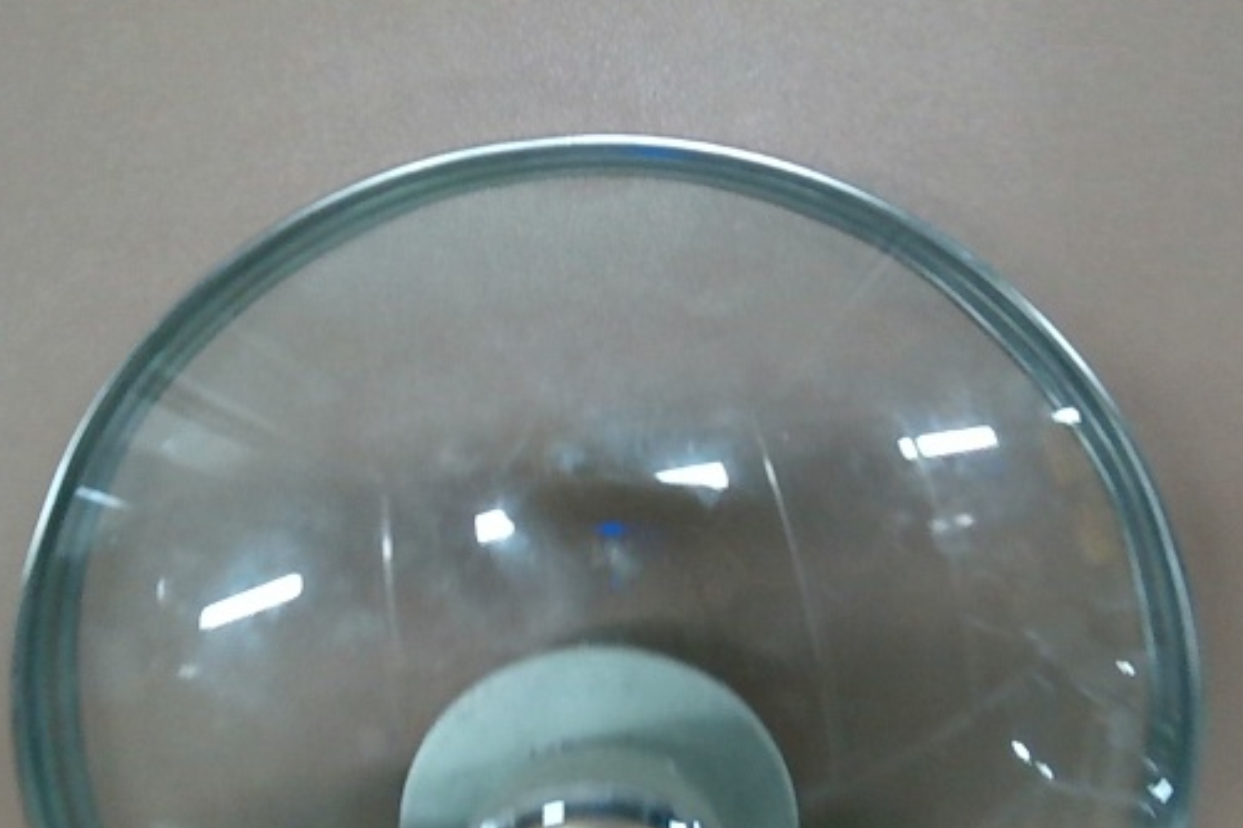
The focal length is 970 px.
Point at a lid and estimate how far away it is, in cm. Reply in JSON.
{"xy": [602, 545], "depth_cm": 19.3}
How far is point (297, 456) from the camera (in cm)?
18.9
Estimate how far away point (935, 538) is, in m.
0.19
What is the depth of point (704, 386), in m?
0.19
